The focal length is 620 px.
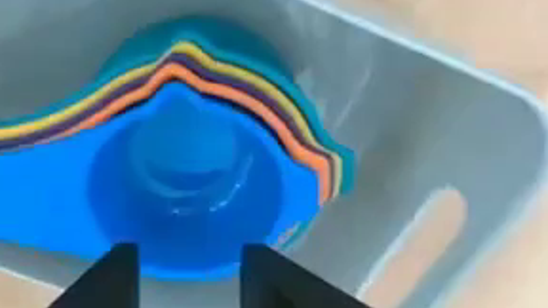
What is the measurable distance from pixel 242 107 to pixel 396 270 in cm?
15.1

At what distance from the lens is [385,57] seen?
0.242 m

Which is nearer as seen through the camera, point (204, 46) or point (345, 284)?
point (204, 46)

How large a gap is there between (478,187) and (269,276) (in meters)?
0.123

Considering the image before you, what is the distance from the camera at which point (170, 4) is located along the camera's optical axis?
0.734ft

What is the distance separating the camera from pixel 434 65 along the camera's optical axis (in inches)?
9.40

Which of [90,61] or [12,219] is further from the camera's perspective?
[90,61]

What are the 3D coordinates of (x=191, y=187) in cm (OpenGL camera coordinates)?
(-2.8, -1.1, -20.7)

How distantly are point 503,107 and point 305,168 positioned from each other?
2.26 inches

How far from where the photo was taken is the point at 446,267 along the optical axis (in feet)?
0.667

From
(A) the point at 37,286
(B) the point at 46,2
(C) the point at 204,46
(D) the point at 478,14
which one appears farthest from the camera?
(A) the point at 37,286

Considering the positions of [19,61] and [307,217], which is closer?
[307,217]

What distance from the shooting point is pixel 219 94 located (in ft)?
0.572

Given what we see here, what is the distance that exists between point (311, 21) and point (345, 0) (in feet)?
0.045

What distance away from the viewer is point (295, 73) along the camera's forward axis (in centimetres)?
24.3

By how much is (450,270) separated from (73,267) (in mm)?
121

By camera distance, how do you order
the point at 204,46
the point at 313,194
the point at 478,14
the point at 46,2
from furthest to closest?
1. the point at 478,14
2. the point at 46,2
3. the point at 313,194
4. the point at 204,46

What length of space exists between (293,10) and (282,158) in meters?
0.071

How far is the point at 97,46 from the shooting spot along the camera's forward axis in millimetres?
228

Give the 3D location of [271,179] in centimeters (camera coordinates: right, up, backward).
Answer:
(-0.2, -0.8, -19.1)

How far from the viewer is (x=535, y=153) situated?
0.180m

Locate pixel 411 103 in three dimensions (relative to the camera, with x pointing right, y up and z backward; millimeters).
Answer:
(50, 19, -248)

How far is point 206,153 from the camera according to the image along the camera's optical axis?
20.6 cm
